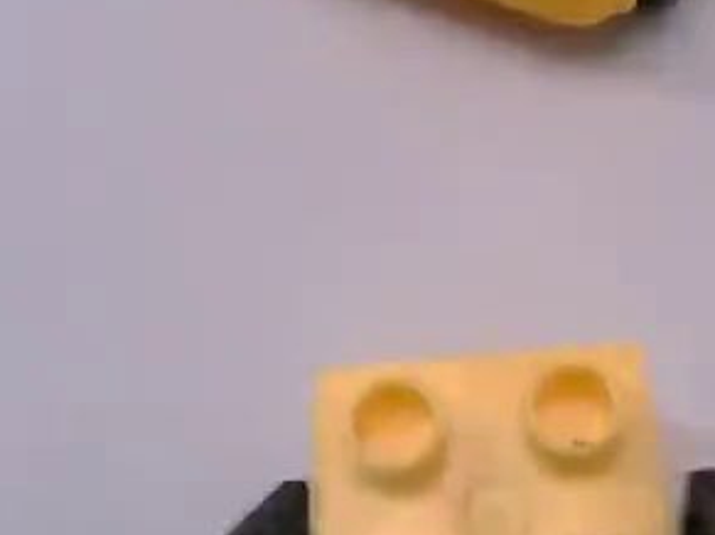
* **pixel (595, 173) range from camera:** 12.8 centimetres
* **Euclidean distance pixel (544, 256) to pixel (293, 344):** 3.3 centimetres
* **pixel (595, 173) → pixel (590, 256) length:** 1.3 centimetres
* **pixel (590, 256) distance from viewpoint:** 12.2 centimetres
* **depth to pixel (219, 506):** 11.3 centimetres
